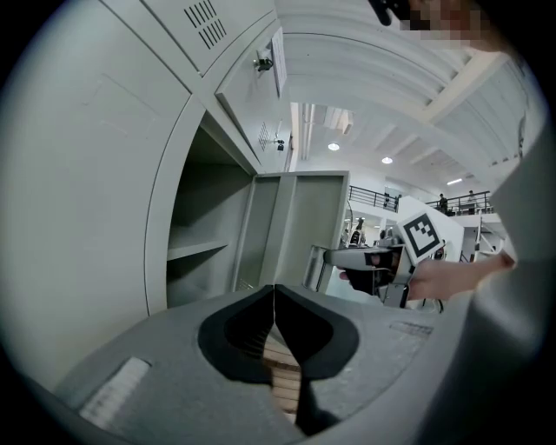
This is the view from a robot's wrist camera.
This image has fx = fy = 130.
The depth gap between the spot at pixel column 253, row 237 and the farther spot at pixel column 317, row 102 is 30.3 inches.
Ranking the spot at pixel column 286, row 247 and the spot at pixel column 308, row 143 by depth, the farther comes out as the spot at pixel column 308, row 143.
The depth of the spot at pixel column 367, row 118 is 119.2 inches.
